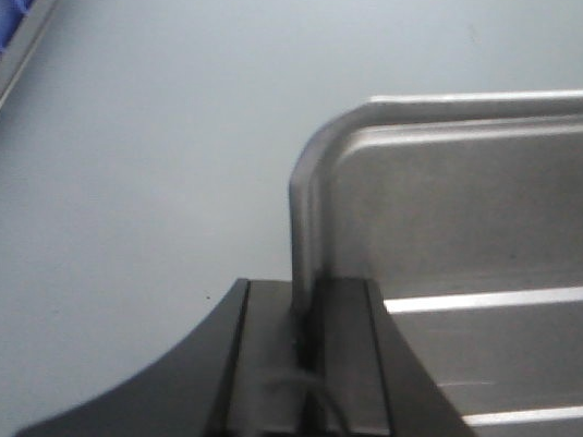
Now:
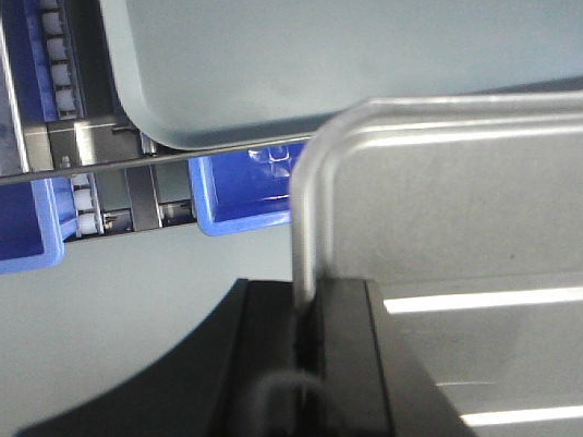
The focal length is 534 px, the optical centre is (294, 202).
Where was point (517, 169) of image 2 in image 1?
[516, 169]
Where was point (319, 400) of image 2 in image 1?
on the gripper
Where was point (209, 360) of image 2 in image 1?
on the gripper
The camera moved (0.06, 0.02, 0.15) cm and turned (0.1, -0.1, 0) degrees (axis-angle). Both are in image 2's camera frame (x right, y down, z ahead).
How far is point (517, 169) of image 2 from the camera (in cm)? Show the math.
Match in image 1: (516, 169)
Lens distortion: small
With the camera's turn undone = (516, 169) rotated by (-0.1, 0.1, 0) degrees = (517, 170)
Disparity in y = 170 - 169 = 1 px, too small to triangulate
Depth by eye ≈ 12.9 cm
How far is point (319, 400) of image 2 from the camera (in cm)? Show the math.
Match in image 1: it moves with the camera, so can't triangulate
Depth by eye ≈ 7.6 cm
